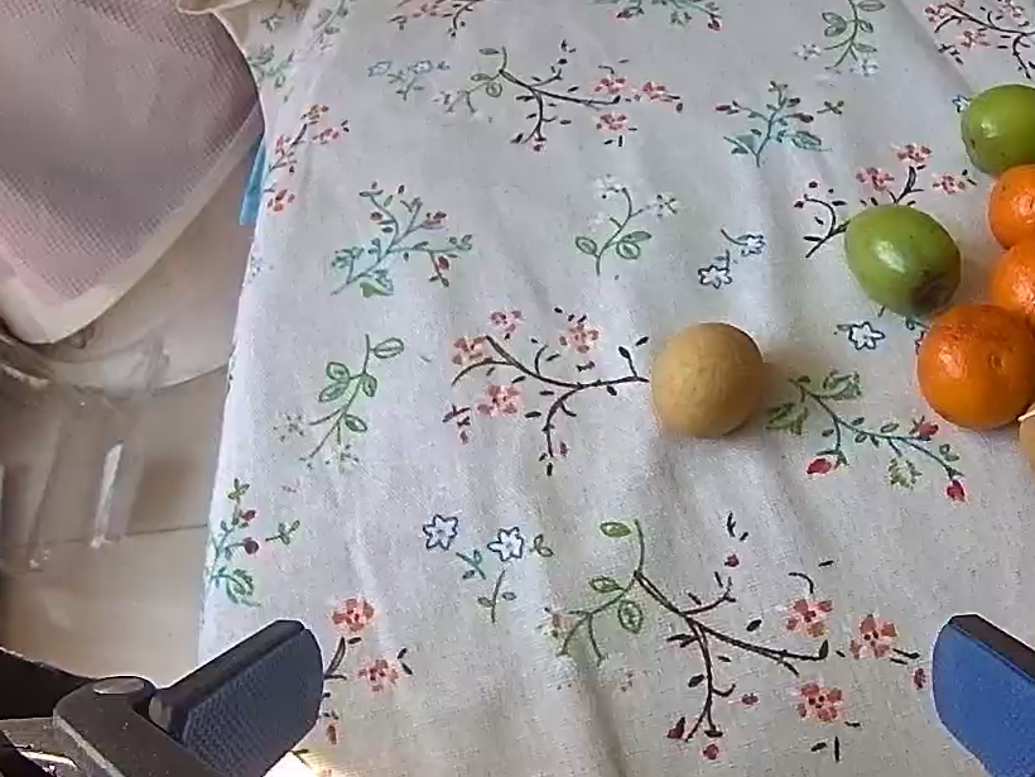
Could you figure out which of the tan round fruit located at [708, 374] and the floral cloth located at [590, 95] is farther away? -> The floral cloth sits farther back.
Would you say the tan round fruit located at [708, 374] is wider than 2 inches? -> no
